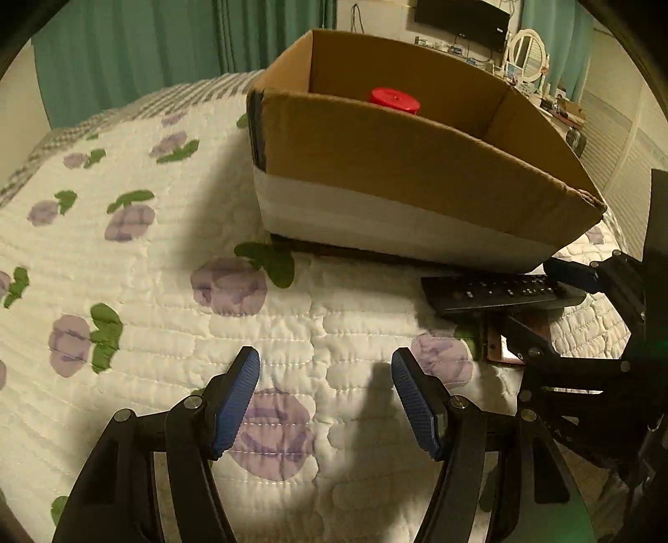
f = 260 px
Q1. Please report the distance between the lens and the spot at column 490, row 112. Roughly is fine.
A1. 19cm

Q2. For this image, determine the depth of the spot at column 223, row 207. Roughly is fine.
A2. 18cm

Q3. How far does the spot at column 352, row 135 lie from the point of view of this shot? Roughly is fine.
A3. 8cm

Q4. Tell me how far it is between the spot at column 352, row 135 and the spot at column 208, row 147. Roughly is fine.
A4. 20cm

Q5. Depth-wise, the spot at column 206, row 320 or the spot at column 208, row 147: which comes first?
A5. The spot at column 206, row 320

Q6. Which has more distance from the camera: the spot at column 429, row 257 or the spot at column 291, row 403?
A6. The spot at column 429, row 257

